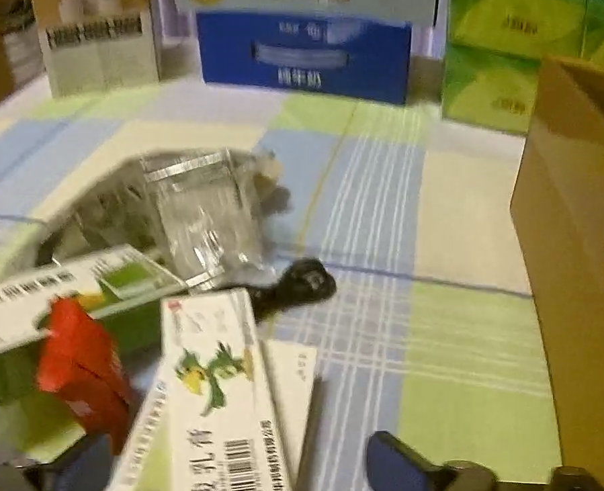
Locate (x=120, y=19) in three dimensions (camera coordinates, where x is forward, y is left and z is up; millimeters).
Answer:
(495, 190, 258)

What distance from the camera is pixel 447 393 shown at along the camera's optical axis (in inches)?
9.48

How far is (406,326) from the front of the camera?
277 mm

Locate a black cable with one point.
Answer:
(300, 284)

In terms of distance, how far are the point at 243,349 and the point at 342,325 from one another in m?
0.094

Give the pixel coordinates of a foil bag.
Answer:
[186, 203]

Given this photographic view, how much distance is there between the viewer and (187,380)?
179 mm

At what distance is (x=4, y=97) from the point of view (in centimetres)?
124.5

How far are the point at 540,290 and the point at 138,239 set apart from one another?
24.4cm

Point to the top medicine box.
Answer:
(220, 432)

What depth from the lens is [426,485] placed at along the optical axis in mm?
94

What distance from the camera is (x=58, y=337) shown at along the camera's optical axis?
187mm

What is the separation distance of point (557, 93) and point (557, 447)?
199 mm

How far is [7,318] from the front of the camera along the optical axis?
0.194 meters

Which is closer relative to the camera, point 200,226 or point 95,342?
point 95,342

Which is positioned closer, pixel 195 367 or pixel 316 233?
pixel 195 367

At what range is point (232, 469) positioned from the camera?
0.494ft

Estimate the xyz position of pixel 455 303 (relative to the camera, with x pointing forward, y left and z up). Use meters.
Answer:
(0.292, -0.093, -0.032)

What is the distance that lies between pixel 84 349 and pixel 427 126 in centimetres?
39.1

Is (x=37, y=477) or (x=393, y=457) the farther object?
(x=393, y=457)
